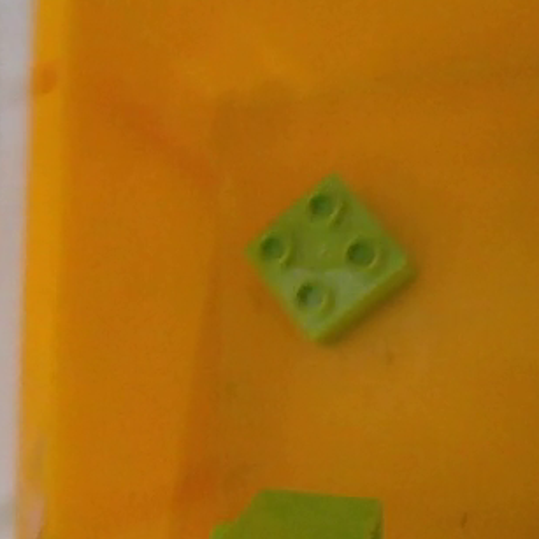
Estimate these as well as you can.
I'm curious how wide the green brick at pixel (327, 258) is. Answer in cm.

~3.2 cm

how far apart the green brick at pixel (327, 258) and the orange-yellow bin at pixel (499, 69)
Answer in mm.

~67 mm

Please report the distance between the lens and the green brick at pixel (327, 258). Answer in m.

~0.175 m

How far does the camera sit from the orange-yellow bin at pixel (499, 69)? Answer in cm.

~17.8 cm

